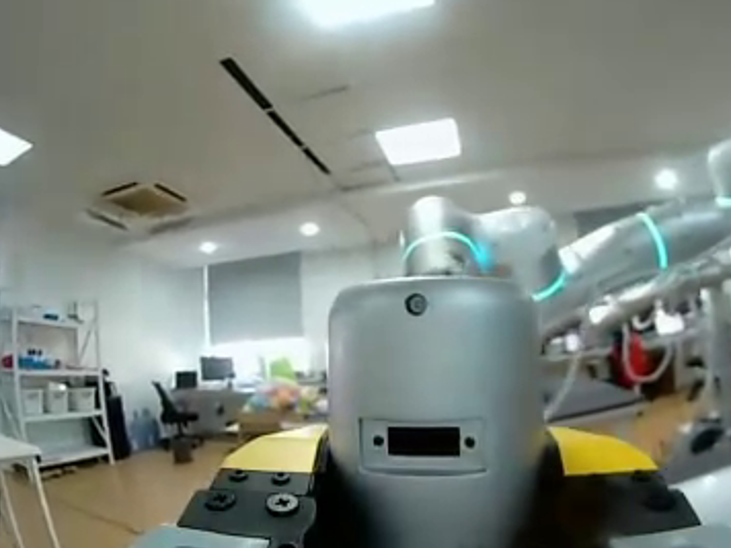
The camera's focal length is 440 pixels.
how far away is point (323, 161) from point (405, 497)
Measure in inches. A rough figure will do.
142in.
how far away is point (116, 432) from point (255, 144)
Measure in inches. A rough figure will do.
137in.
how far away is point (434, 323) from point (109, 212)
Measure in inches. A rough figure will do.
189in.
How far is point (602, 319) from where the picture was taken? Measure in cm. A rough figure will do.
150cm.
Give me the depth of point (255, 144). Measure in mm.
3144mm.
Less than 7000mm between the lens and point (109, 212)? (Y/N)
Y.
